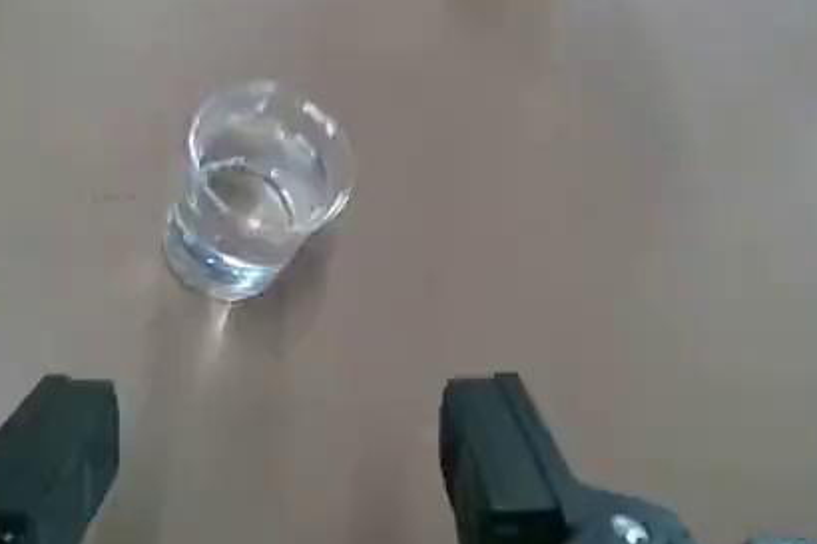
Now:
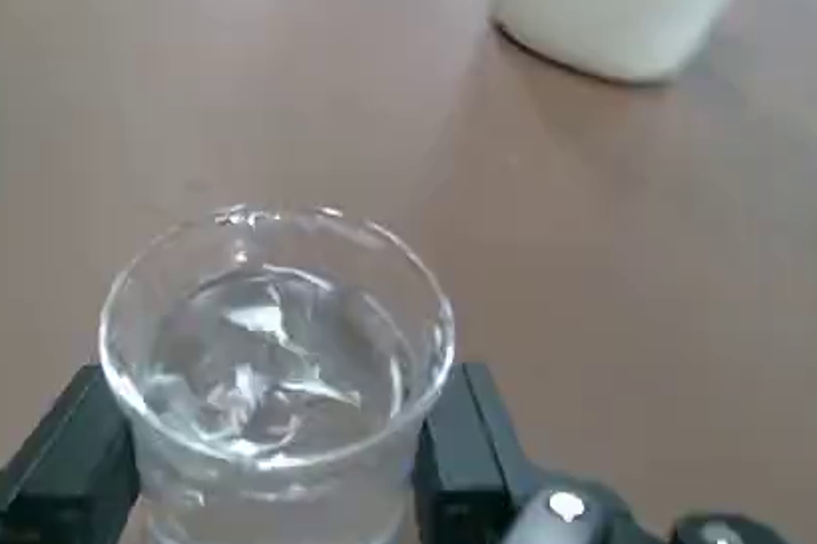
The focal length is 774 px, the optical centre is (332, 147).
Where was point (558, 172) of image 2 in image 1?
[431, 1]
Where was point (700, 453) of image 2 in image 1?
[447, 220]
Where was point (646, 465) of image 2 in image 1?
[405, 219]
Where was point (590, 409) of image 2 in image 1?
[381, 176]
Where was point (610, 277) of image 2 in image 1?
[436, 91]
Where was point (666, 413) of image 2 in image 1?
[435, 191]
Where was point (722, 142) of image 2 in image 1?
[578, 8]
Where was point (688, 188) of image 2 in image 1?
[531, 38]
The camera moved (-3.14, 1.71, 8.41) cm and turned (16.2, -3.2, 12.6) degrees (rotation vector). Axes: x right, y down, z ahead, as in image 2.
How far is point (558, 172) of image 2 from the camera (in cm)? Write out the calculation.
In image 1: (431, 1)
Lens distortion: small
Without the rotation = (431, 1) rotated by (-16.2, 3.2, -12.6) degrees = (463, 197)
Disparity in x = 463 − 558 = -95 px
Pixels from centre = 463 − 332 = 131 px
Depth = (focal length × move right − pixels from centre × move ahead) / disparity = (774 × (-3.14) − 131 × 8.41) / (-95) = (-2430.36 − 1101.71) / (-95) = -3532.07 / (-95) = 37.2 cm
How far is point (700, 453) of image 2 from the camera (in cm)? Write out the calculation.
In image 1: (447, 220)
Lens distortion: small
Without the rotation = (447, 220) rotated by (-16.2, 3.2, -12.6) degrees = (540, 418)
Disparity in x = 540 − 700 = -160 px
Pixels from centre = 540 − 332 = 208 px
Depth = (focal length × move right − pixels from centre × move ahead) / disparity = (774 × (-3.14) − 208 × 8.41) / (-160) = (-2430.36 − 1749.28) / (-160) = -4179.64 / (-160) = 26.1 cm
